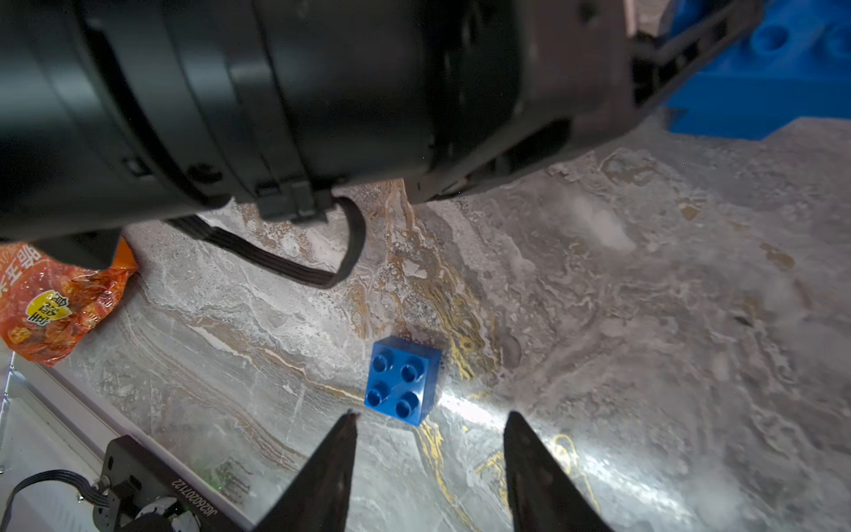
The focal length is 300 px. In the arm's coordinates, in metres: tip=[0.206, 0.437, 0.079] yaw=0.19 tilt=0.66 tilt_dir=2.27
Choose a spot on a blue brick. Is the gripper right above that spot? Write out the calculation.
Blue brick: pixel (401, 381)
Going straight down, the gripper lands at: (472, 377)
Error right in the picture ~ -0.029 m
Error up in the picture ~ 0.002 m
Picture right, in the arm's axes = (cos(yaw), sin(yaw)) = (cos(0.19), sin(0.19)) = (0.982, 0.189)
Picture up, in the arm's axes = (-sin(yaw), cos(yaw)) = (-0.189, 0.982)
Move = error right * picture right + error up * picture up = -0.029 * (0.982, 0.189) + 0.002 * (-0.189, 0.982) = (-0.029, -0.004) m
New position = tip + move = (0.206, 0.437) + (-0.029, -0.004) = (0.177, 0.433) m
Distance to move = sqrt((-0.029)**2 + (-0.004)**2) = 0.029 m
Lined up (within 0.02 m)? 0.029 >= 0.02, so no
